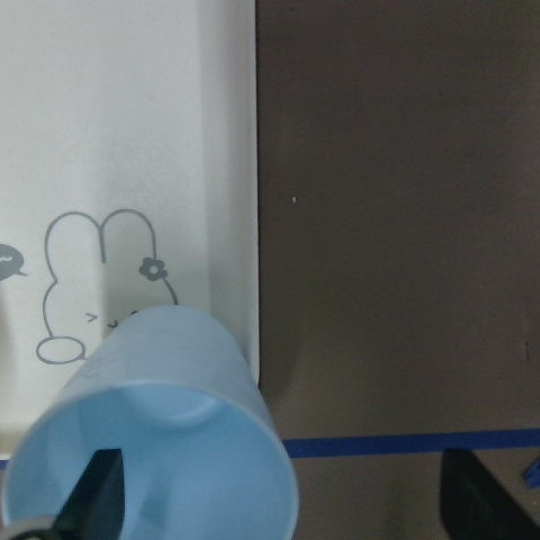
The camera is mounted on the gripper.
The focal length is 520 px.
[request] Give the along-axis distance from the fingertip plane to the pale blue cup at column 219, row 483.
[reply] 1.9cm.
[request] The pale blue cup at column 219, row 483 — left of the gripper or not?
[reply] Yes.
